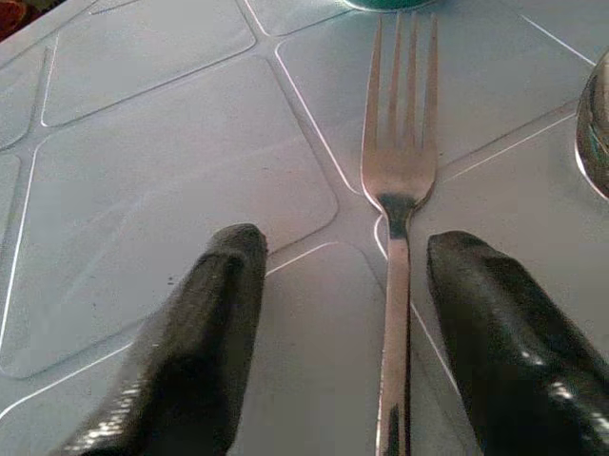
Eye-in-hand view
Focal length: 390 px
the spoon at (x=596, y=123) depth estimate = 11cm
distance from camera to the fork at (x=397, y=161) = 12cm
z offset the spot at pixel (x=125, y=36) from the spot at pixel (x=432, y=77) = 6cm
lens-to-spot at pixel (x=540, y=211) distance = 11cm
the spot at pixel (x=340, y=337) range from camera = 9cm
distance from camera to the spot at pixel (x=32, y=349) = 10cm
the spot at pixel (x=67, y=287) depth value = 11cm
